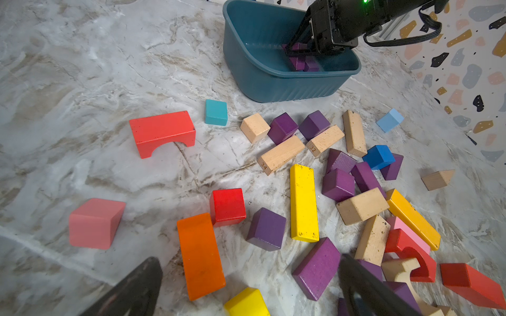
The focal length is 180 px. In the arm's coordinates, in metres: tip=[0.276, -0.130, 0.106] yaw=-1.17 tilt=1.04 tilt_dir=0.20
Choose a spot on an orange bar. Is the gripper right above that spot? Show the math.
Orange bar: pixel (200, 254)
Where the gripper would land: (220, 268)
Error right in the image ≈ -0.022 m
Error up in the image ≈ 0.008 m
Image right, in the arm's axes = (cos(yaw), sin(yaw)) = (cos(-1.17), sin(-1.17)) = (0.390, -0.921)
Image up, in the arm's axes = (-sin(yaw), cos(yaw)) = (0.921, 0.390)
Move = error right * image right + error up * image up = -0.022 * (0.390, -0.921) + 0.008 * (0.921, 0.390) = (-0.001, 0.023) m
New position = tip + move = (0.276, -0.130) + (-0.001, 0.023) = (0.275, -0.107) m
Distance to move = sqrt((-0.001)^2 + 0.023^2) = 0.023 m
Lined up (within 0.02 m)? 0.023 >= 0.02, so no
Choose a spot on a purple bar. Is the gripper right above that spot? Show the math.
Purple bar: pixel (317, 267)
Where the gripper would land: (220, 268)
Error right in the image ≈ 0.100 m
Error up in the image ≈ 0.000 m
Image right, in the arm's axes = (cos(yaw), sin(yaw)) = (cos(-1.17), sin(-1.17)) = (0.390, -0.921)
Image up, in the arm's axes = (-sin(yaw), cos(yaw)) = (0.921, 0.390)
Move = error right * image right + error up * image up = 0.100 * (0.390, -0.921) + 0.000 * (0.921, 0.390) = (0.039, -0.092) m
New position = tip + move = (0.276, -0.130) + (0.039, -0.092) = (0.315, -0.222) m
Distance to move = sqrt(0.039^2 + (-0.092)^2) = 0.100 m
Lined up (within 0.02 m)? 0.100 >= 0.02, so no
